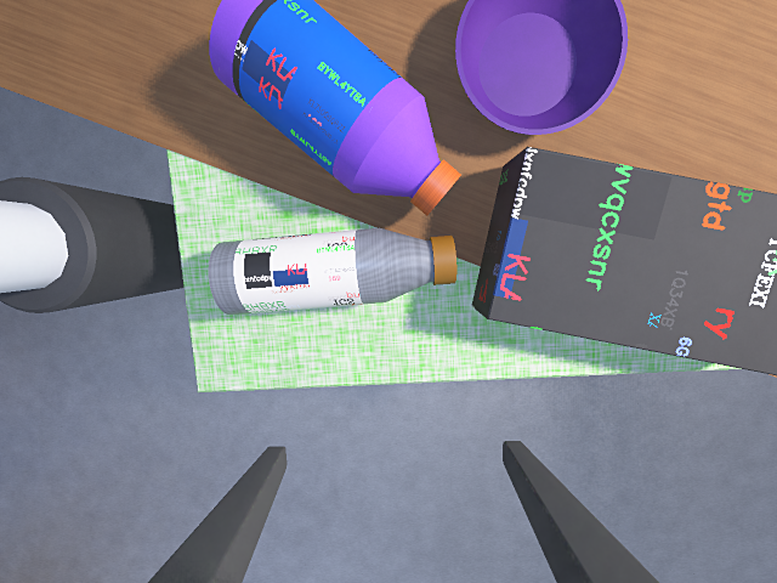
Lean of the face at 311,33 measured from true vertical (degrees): 68
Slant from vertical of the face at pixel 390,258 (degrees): 66
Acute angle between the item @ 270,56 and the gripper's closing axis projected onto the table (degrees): 41
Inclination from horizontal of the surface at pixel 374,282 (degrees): 21
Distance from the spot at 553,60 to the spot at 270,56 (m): 0.17
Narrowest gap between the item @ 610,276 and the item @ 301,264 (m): 0.02
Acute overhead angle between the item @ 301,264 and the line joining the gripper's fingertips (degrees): 3
